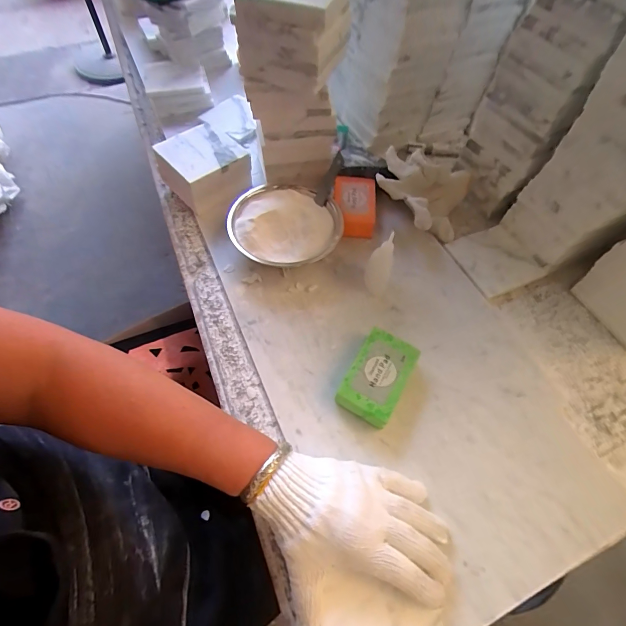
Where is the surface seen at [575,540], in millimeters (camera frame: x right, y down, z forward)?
(244, 212, 336)

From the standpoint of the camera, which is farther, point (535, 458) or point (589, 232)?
point (589, 232)

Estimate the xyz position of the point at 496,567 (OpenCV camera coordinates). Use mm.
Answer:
(166, 229, 325)

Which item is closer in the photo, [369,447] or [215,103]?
[369,447]

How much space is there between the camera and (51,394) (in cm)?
26.3

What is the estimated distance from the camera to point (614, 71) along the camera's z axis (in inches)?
13.70

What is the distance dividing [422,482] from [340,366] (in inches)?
5.63

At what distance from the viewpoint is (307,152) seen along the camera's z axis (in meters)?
0.505

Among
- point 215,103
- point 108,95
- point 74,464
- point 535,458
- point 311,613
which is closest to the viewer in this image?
point 311,613

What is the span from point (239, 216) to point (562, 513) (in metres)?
0.491

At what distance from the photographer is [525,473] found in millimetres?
364

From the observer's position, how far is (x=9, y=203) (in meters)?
1.636

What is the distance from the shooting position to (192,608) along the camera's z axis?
411 mm

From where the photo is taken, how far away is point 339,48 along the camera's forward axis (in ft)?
1.368

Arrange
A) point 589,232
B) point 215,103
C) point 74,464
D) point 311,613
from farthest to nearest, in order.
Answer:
1. point 215,103
2. point 589,232
3. point 74,464
4. point 311,613

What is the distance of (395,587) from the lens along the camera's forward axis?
0.983 ft

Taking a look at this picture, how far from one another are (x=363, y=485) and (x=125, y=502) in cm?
24.6

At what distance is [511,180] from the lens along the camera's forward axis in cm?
50.3

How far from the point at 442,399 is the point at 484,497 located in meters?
0.101

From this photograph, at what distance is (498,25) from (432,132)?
0.165 metres

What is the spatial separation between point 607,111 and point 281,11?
1.133 feet

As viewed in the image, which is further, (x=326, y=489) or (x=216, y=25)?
(x=216, y=25)

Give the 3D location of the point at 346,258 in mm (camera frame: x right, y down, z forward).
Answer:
(46, -75, 500)
